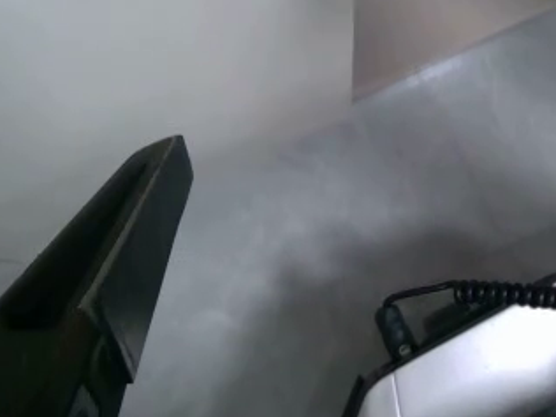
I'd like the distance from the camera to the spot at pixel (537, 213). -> About 72.4 cm
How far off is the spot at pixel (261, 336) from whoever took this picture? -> About 73.5 cm
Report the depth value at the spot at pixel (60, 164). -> About 46.5 cm
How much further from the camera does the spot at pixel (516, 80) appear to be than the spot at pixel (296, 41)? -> About 31.7 cm
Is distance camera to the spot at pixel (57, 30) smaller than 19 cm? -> No
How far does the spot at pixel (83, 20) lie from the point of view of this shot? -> About 31.0 cm
